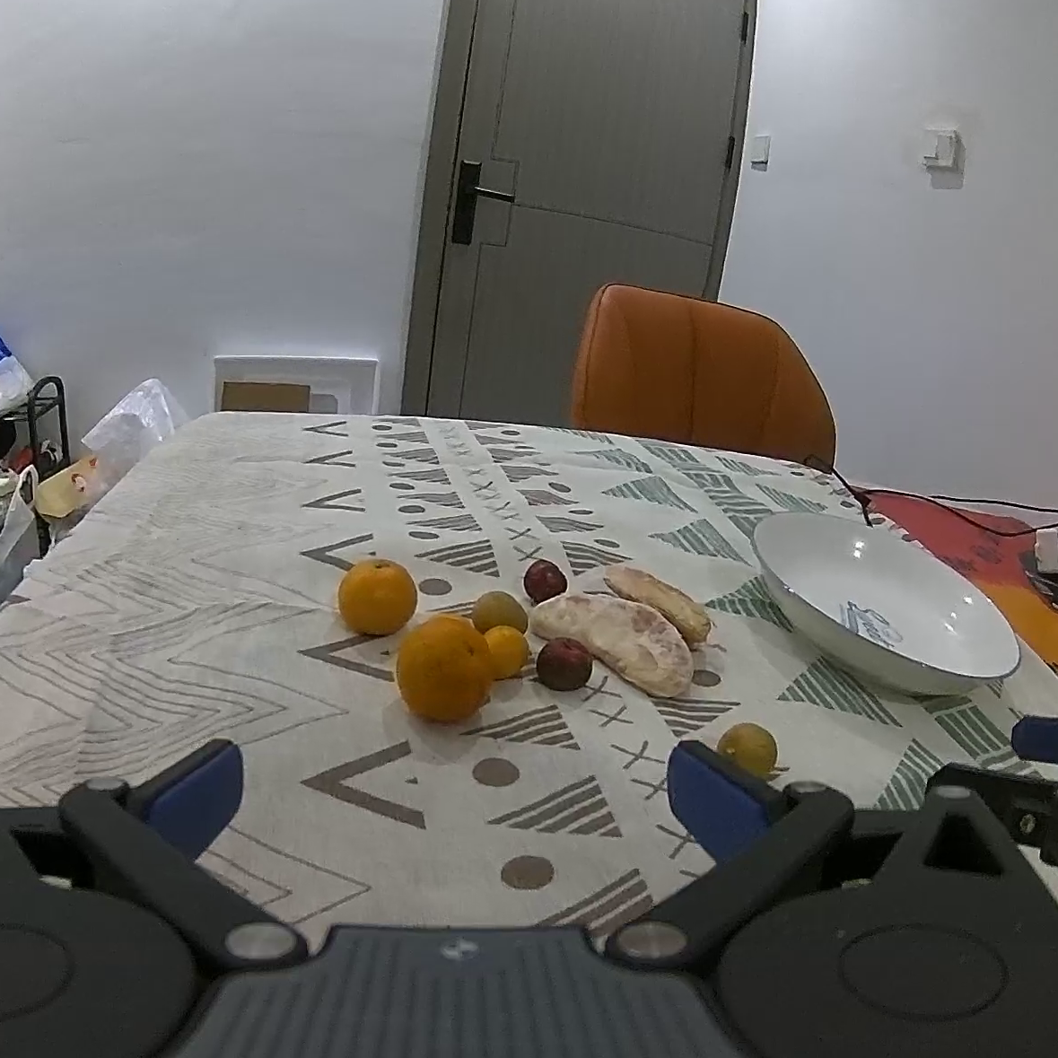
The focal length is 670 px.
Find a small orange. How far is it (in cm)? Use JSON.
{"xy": [376, 590], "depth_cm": 31.2}
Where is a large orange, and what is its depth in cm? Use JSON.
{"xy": [441, 667], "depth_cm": 26.1}
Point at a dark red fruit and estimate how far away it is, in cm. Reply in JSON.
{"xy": [546, 581], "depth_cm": 35.9}
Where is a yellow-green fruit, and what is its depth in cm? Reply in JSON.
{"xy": [745, 743], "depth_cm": 25.2}
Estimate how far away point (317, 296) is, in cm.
161.9
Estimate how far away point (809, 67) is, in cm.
112.0
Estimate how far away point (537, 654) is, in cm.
30.7
